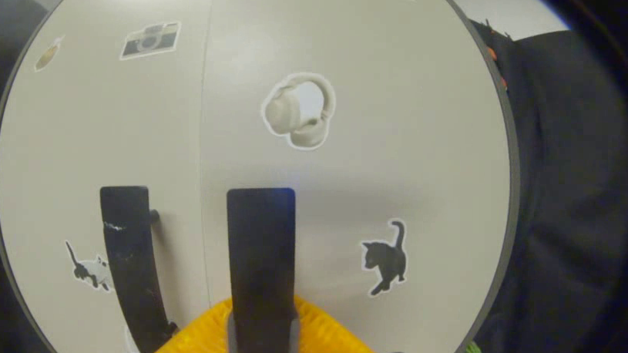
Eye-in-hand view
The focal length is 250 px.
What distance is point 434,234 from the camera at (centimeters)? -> ~16.9 cm
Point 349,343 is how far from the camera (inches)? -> ~3.2 in
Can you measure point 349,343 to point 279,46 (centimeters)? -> ~20.0 cm
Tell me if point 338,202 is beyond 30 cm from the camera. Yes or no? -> no
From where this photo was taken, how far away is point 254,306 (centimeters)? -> ~10.2 cm
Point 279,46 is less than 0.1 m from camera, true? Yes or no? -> no
